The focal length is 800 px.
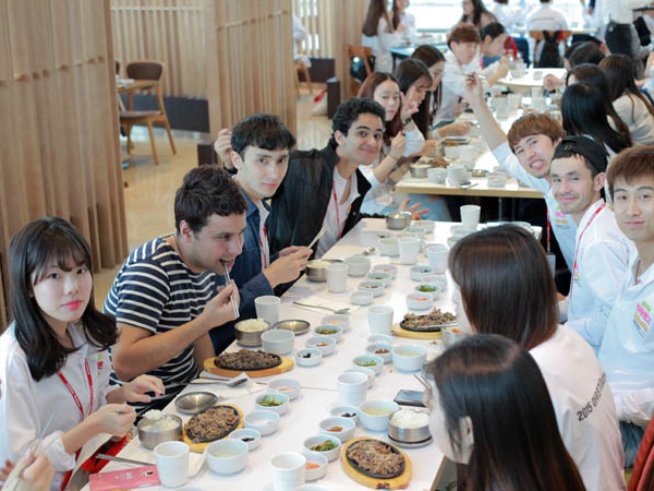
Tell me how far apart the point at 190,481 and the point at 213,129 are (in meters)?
5.00

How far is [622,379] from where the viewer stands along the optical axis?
102 inches

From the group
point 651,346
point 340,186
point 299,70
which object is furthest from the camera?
point 299,70

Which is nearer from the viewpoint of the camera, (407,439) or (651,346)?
(407,439)

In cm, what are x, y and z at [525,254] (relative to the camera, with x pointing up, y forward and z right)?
(-2, 194, 48)

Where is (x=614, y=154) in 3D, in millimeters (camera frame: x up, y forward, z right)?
(505, 4443, 1595)

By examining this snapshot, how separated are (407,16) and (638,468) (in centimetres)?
1007

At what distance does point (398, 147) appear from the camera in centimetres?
453

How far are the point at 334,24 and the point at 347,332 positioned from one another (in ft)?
28.7

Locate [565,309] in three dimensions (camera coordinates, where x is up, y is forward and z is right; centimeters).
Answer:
(-26, 331, 98)

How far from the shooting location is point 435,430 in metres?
1.53

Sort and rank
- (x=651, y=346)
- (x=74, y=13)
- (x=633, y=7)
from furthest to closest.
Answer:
(x=633, y=7) → (x=74, y=13) → (x=651, y=346)

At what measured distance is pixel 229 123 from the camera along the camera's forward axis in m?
6.89

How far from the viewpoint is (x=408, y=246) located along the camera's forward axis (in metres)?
3.56

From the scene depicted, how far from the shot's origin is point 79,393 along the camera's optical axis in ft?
7.52

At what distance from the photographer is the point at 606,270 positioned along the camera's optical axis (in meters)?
2.90

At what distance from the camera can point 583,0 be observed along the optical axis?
13166 millimetres

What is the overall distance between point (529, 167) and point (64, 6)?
3.09 m

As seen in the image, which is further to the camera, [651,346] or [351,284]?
[351,284]

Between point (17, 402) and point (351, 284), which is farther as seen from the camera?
point (351, 284)

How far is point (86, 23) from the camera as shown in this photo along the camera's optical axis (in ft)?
17.7

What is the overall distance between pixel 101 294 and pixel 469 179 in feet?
8.26

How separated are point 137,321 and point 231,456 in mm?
730
